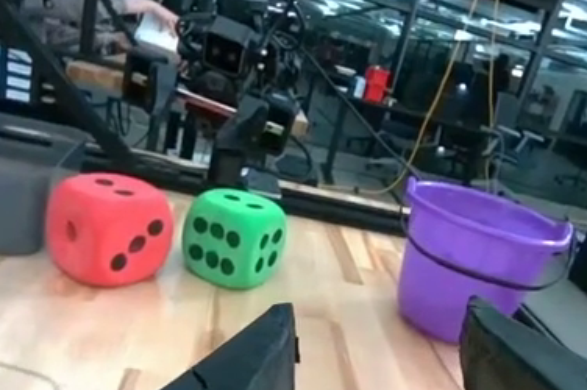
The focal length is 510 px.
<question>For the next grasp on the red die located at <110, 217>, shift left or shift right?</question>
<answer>left</answer>
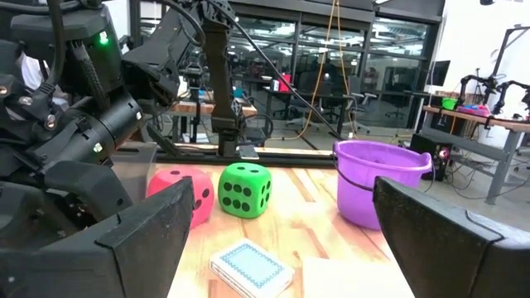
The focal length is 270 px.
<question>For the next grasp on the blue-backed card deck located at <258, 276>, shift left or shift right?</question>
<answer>left</answer>
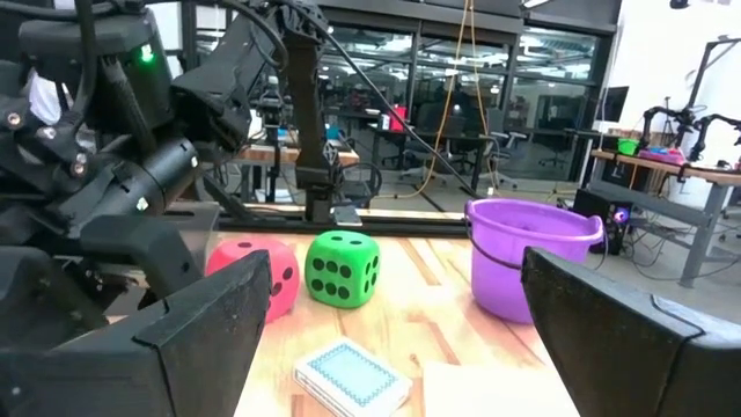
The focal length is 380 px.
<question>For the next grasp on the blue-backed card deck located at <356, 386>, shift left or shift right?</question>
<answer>left</answer>
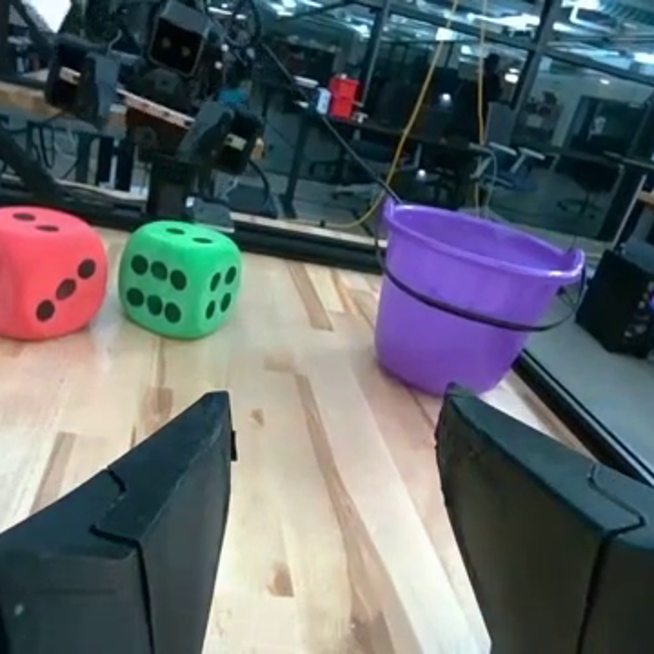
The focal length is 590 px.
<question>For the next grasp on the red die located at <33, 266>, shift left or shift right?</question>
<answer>left</answer>
